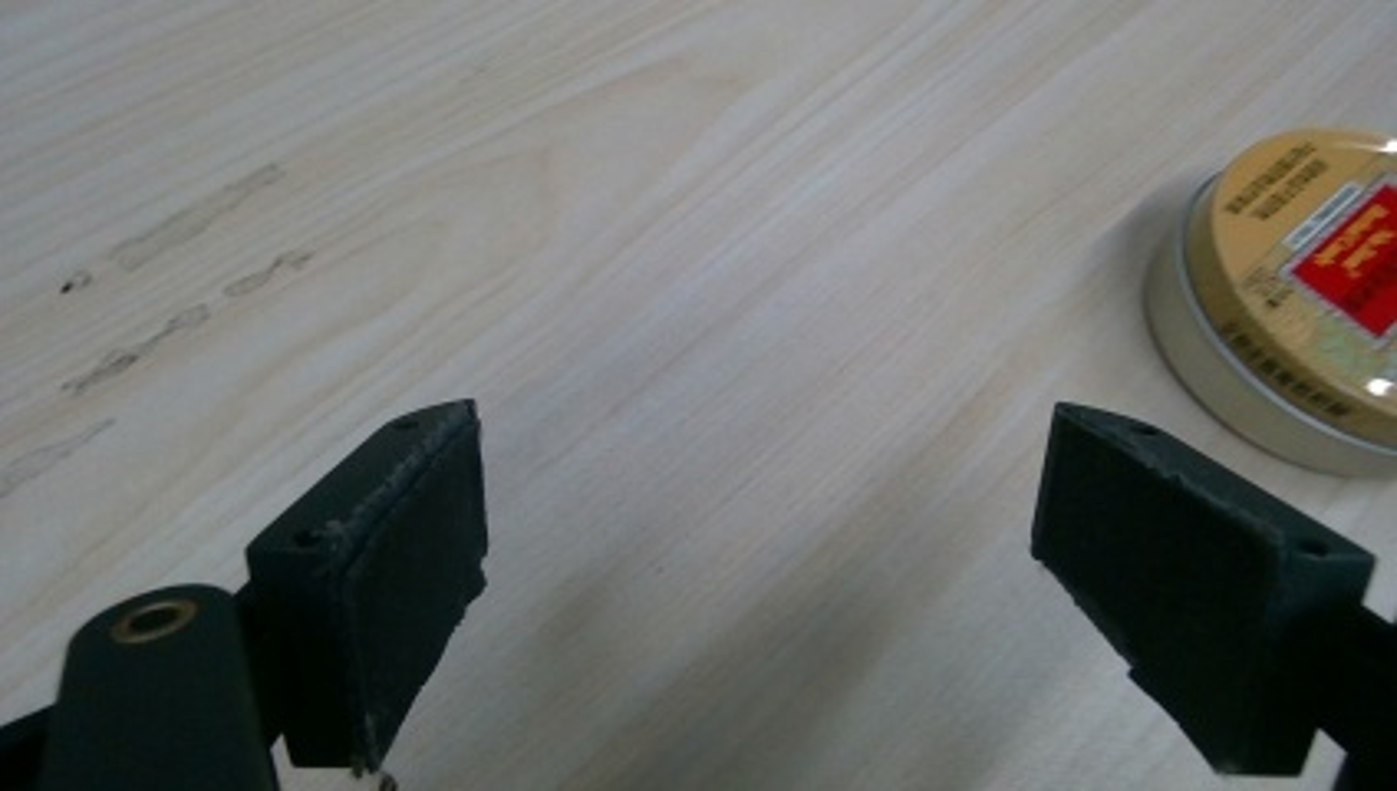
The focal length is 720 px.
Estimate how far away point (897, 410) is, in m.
0.146
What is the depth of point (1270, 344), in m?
0.128
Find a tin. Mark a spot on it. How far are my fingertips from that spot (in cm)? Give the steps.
Where the fingertips would meet: at (759, 443), depth ~ 11.4 cm
Tin: at (1280, 304), depth ~ 13.0 cm
Ahead = object depth - fingertip depth = 13.0 - 11.4 = 1.6 cm
Right of the fingertips ~ 9.7 cm
Down from the fingertips ~ -2.4 cm
Straight-line distance = sqrt(ahead**2 + right**2 + down**2) = sqrt(1.6**2 + 9.7**2 + (-2.4)**2) = 10.1 cm
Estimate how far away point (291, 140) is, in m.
0.172
